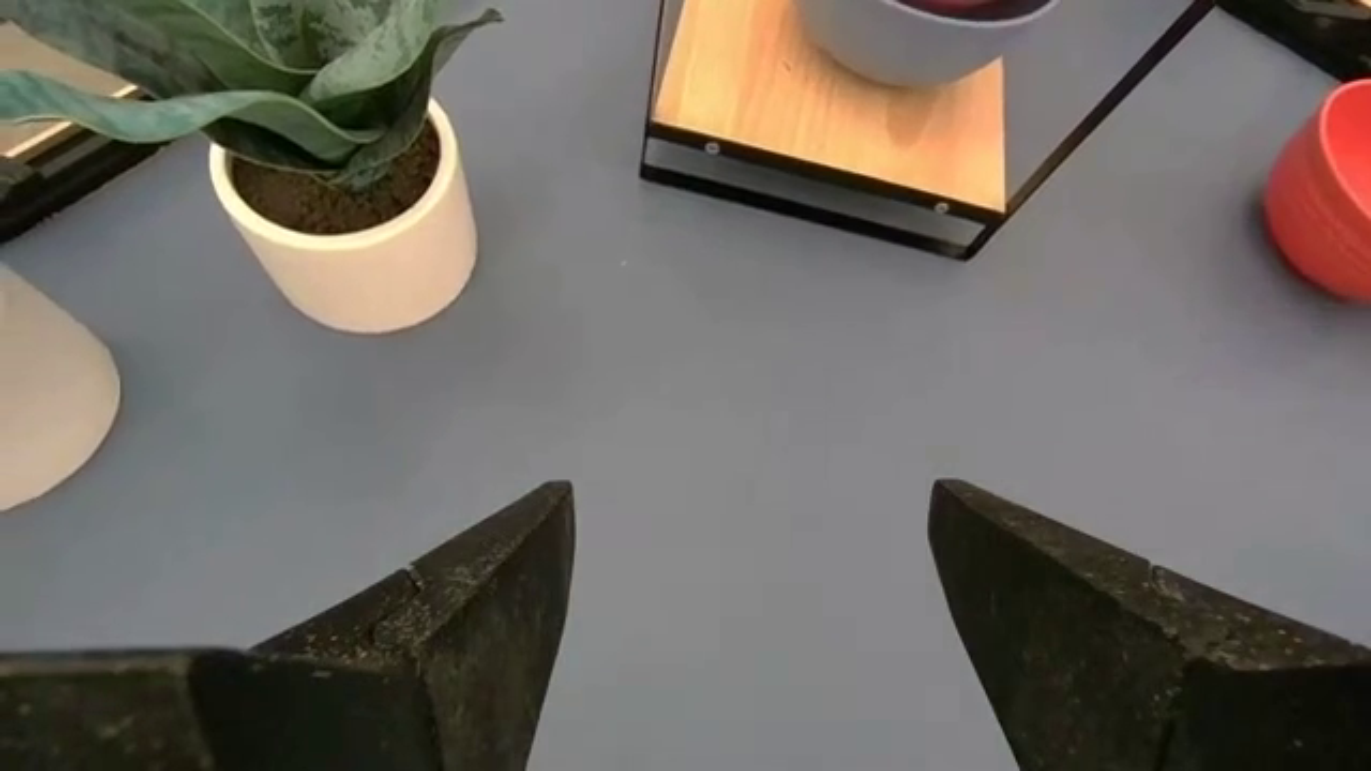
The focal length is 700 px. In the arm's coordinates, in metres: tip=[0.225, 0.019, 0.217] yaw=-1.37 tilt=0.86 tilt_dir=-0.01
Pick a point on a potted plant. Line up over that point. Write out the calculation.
Potted plant: pixel (292, 76)
Going straight down, the gripper lands at: (600, 662)
Error right in the image ≈ -0.116 m
Error up in the image ≈ 0.140 m
Image right, in the arm's axes = (cos(yaw), sin(yaw)) = (cos(-1.37), sin(-1.37)) = (0.199, -0.980)
Image up, in the arm's axes = (-sin(yaw), cos(yaw)) = (0.980, 0.199)
Move = error right × image right + error up × image up = -0.116 × (0.199, -0.980) + 0.140 × (0.980, 0.199) = (0.114, 0.142) m
Target = tip + move = (0.225, 0.019) + (0.114, 0.142) = (0.339, 0.161) m
Length of the move = √(0.114² + 0.142²) = 0.182 m
Lined up before moving (within 0.02 m)? 0.182 ≥ 0.02, so no
